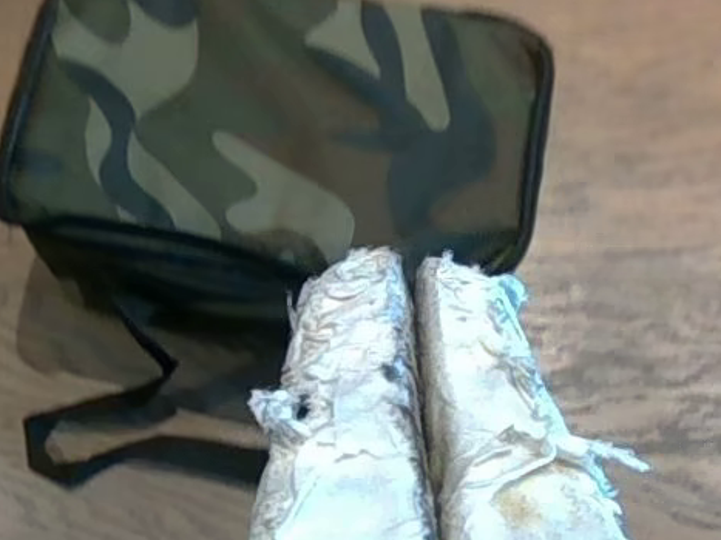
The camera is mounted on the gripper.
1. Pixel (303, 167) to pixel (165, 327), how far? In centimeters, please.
Roughly 18.1 cm
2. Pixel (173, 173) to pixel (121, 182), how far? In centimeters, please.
Roughly 3.0 cm
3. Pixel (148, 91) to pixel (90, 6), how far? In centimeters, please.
Roughly 7.0 cm
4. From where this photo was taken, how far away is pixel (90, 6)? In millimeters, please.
Roughly 611 mm
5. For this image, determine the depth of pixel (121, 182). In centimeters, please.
Roughly 57.0 cm
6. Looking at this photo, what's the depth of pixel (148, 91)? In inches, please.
Roughly 23.3 in
